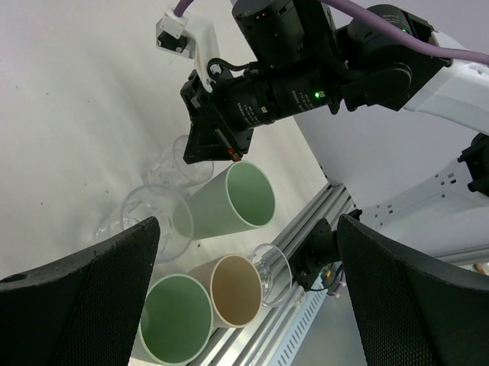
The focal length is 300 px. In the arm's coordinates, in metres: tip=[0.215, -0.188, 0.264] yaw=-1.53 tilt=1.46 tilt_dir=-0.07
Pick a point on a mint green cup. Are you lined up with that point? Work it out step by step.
Mint green cup: at (177, 316)
Going straight down, the gripper lands at: (79, 294)
Gap right in the image ≈ 0.087 m
Gap up in the image ≈ -0.020 m
Image right, in the arm's axes = (cos(yaw), sin(yaw)) = (cos(-1.53), sin(-1.53)) = (0.041, -0.999)
Image up, in the arm's axes = (-sin(yaw), cos(yaw)) = (0.999, 0.041)
Move = gap right × image right + gap up × image up = 0.087 × (0.041, -0.999) + (-0.020) × (0.999, 0.041) = (-0.016, -0.088) m
New position = tip + move = (0.215, -0.188) + (-0.016, -0.088) = (0.199, -0.276) m
Length of the move = √((-0.016)² + (-0.088)²) = 0.089 m
Lined up (within 0.02 m)? 0.089 ≥ 0.02, so no
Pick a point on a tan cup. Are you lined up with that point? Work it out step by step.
Tan cup: at (231, 281)
Going straight down, the gripper lands at: (79, 294)
Gap right in the image ≈ 0.152 m
Gap up in the image ≈ 0.025 m
Image right, in the arm's axes = (cos(yaw), sin(yaw)) = (cos(-1.53), sin(-1.53)) = (0.041, -0.999)
Image up, in the arm's axes = (-sin(yaw), cos(yaw)) = (0.999, 0.041)
Move = gap right × image right + gap up × image up = 0.152 × (0.041, -0.999) + 0.025 × (0.999, 0.041) = (0.031, -0.151) m
New position = tip + move = (0.215, -0.188) + (0.031, -0.151) = (0.246, -0.339) m
Length of the move = √(0.031² + (-0.151)²) = 0.154 m
Lined up (within 0.02 m)? 0.154 ≥ 0.02, so no
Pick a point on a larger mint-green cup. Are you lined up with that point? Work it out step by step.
Larger mint-green cup: at (240, 191)
Going straight down, the gripper lands at: (79, 294)
Gap right in the image ≈ 0.146 m
Gap up in the image ≈ 0.143 m
Image right, in the arm's axes = (cos(yaw), sin(yaw)) = (cos(-1.53), sin(-1.53)) = (0.041, -0.999)
Image up, in the arm's axes = (-sin(yaw), cos(yaw)) = (0.999, 0.041)
Move = gap right × image right + gap up × image up = 0.146 × (0.041, -0.999) + 0.143 × (0.999, 0.041) = (0.149, -0.140) m
New position = tip + move = (0.215, -0.188) + (0.149, -0.140) = (0.364, -0.328) m
Length of the move = √(0.149² + (-0.140)²) = 0.204 m
Lined up (within 0.02 m)? 0.204 ≥ 0.02, so no
